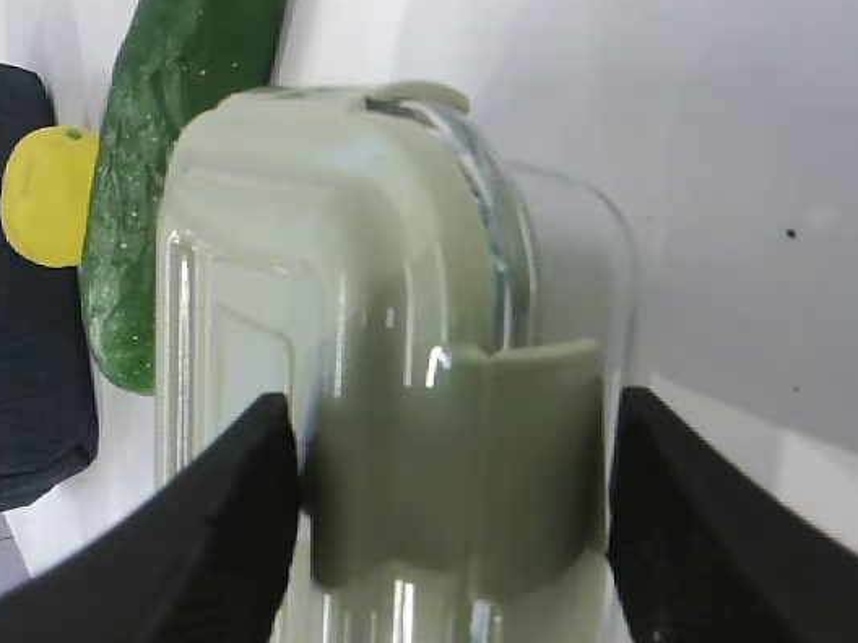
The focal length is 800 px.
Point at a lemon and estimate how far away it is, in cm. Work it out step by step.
Pixel: (49, 172)
Edges: (35, 261), (56, 126)
Span in pixels = √((56 - 35)² + (261 - 126)²) = 137 px
True span ≈ 6.2 cm
Distance = focal length × true span / span in pixels = 800 × 6.2 / 137 = 36.2 cm
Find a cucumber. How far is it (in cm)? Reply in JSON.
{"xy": [200, 39], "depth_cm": 23.7}
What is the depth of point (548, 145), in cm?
16.6
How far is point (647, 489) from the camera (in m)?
0.101
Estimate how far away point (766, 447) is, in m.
0.130
